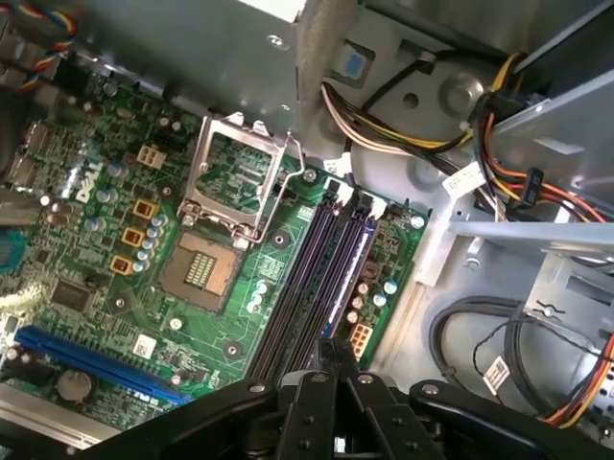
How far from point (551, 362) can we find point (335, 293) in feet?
0.503

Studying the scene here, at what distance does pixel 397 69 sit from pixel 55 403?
300 millimetres

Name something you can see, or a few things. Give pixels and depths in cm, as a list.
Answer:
- processor socket (206,273): 23.2 cm
- ram (347,269): 22.8 cm
- green motherboard (116,212): 22.9 cm

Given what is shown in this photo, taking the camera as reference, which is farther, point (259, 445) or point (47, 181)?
point (47, 181)

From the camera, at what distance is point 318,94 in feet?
0.711

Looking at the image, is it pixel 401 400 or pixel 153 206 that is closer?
pixel 401 400

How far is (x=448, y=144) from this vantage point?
8.80 inches

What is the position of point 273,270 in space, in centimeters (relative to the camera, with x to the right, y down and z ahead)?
(-2.1, 2.2, 23.4)

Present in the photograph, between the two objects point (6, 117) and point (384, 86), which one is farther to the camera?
point (384, 86)

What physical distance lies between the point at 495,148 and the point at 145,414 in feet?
0.856

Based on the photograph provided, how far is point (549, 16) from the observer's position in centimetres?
17.6

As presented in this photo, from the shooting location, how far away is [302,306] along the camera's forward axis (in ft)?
0.750

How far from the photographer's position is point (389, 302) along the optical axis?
0.772 ft

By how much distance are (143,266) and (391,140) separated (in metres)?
0.170

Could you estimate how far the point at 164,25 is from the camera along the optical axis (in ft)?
0.418

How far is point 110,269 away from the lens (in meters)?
0.231

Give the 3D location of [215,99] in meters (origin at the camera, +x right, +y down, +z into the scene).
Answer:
(-0.050, -0.074, 0.205)

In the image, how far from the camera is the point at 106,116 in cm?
22.8
